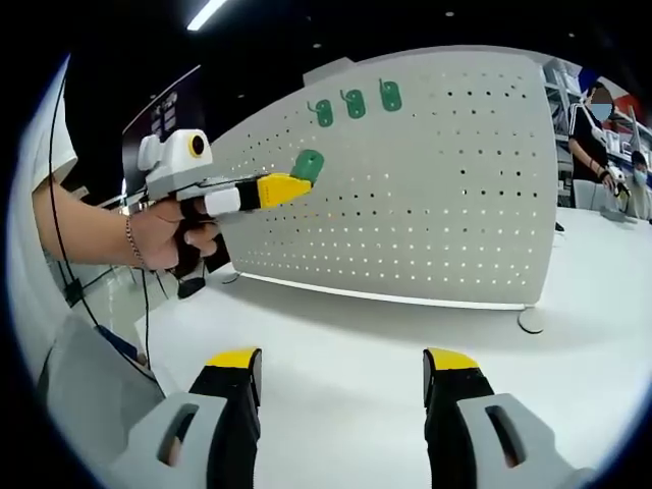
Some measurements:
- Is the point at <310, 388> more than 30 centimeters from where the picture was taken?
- No.
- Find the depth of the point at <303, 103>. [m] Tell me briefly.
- The estimated depth of the point at <303, 103> from the camera is 0.284 meters.
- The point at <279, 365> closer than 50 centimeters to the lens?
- Yes.
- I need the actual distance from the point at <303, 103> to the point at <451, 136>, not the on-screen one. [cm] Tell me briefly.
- Taking depth into account, the point at <303, 103> and the point at <451, 136> are 22.9 centimeters apart.
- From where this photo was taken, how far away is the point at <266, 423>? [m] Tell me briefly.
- The range from the camera to the point at <266, 423> is 0.170 meters.
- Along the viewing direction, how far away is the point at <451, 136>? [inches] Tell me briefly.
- The camera is separated from the point at <451, 136> by 8.4 inches.
